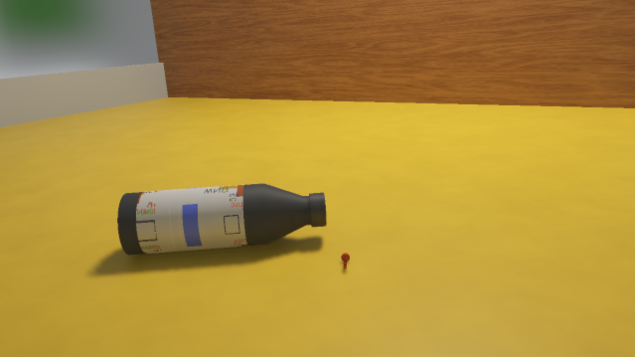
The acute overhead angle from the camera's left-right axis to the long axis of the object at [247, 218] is 4 deg.
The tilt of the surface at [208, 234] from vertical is 10 deg.
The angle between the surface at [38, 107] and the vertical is 0 deg.
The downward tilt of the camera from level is 17 deg.
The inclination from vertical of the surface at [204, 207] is 40 deg.
